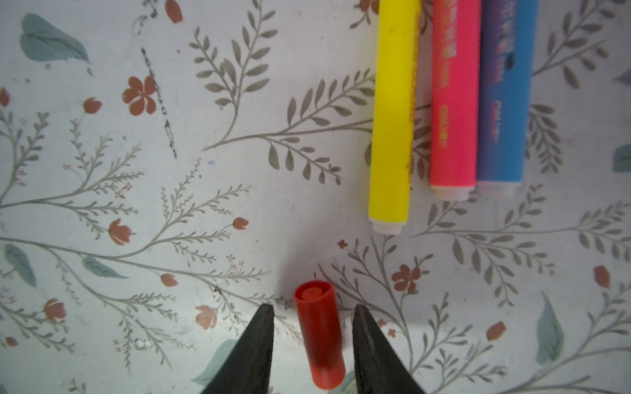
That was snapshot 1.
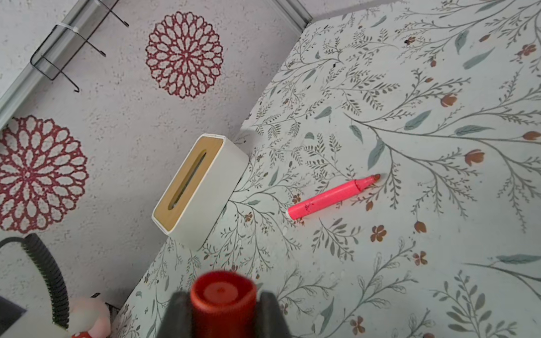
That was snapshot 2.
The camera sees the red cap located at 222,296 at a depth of 8.7 centimeters.
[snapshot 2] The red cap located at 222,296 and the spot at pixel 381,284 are 26.6 centimeters apart.
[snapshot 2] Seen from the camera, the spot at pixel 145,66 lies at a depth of 63.4 centimeters.
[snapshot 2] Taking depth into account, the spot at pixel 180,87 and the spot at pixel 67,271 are 41.6 centimeters apart.
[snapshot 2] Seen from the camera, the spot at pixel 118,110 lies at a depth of 62.7 centimeters.
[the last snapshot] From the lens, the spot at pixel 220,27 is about 69.4 centimeters away.
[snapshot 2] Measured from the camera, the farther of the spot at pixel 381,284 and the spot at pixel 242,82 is the spot at pixel 242,82.
